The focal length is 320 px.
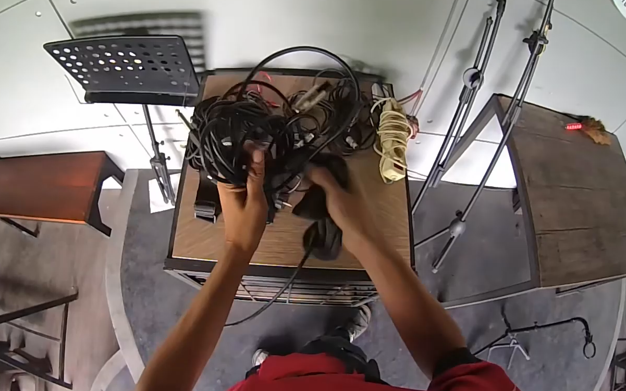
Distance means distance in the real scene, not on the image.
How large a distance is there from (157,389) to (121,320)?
49.53 inches

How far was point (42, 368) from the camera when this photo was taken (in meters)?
1.12

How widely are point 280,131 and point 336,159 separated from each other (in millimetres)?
79

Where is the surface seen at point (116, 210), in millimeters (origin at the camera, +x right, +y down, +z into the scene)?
(-1053, 74, 1495)

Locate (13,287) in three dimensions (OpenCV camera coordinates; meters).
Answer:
(-1.971, 0.610, 1.365)

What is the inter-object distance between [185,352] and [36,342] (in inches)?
79.44

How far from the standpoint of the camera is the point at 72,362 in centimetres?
127.4

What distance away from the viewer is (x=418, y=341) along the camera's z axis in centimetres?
37.0

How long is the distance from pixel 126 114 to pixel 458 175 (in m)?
1.56

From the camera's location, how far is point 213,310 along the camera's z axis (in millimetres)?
345

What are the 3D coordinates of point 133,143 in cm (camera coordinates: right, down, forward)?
(-84.6, -26.2, 134.6)

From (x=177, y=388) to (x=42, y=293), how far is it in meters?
1.96

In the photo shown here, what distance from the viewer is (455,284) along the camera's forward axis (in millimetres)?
1447

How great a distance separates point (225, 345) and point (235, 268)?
1.08m

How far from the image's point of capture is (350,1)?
75.6 cm

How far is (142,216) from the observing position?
1.50m

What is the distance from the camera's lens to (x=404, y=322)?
373 millimetres

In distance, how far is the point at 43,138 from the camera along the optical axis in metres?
1.25
